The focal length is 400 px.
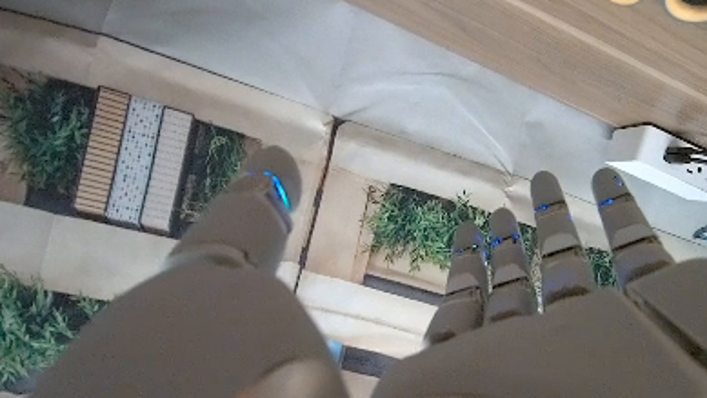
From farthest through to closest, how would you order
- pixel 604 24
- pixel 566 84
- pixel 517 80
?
pixel 517 80 > pixel 566 84 > pixel 604 24

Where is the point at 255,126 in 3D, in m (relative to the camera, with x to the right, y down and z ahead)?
(-0.108, -0.077, 0.512)

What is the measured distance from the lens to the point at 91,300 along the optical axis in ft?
1.66

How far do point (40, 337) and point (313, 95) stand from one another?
37.5cm

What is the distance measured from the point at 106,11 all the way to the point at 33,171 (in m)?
0.17

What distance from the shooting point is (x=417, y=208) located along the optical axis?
1.676 ft

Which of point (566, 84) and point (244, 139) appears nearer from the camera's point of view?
point (566, 84)

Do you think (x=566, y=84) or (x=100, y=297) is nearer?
(x=566, y=84)

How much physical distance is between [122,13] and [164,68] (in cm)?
6.2

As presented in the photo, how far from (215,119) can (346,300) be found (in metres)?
0.25

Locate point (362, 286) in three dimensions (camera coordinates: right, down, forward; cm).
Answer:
(1.6, 10.4, 52.5)

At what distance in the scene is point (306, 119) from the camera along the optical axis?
51.7 centimetres

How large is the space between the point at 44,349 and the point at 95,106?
24.5 centimetres

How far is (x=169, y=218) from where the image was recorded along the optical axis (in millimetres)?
510

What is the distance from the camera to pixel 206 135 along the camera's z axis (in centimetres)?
50.7

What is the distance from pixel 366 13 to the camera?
0.51 meters

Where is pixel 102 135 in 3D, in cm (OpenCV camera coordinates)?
(-25.7, -6.1, 49.9)

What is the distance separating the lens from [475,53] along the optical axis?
47.1cm

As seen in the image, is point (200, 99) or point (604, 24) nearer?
point (604, 24)

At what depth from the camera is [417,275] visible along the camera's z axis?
51.6cm

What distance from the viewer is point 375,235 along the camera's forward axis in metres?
0.52

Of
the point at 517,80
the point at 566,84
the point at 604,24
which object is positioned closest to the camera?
the point at 604,24

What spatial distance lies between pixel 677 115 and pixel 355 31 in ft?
1.24
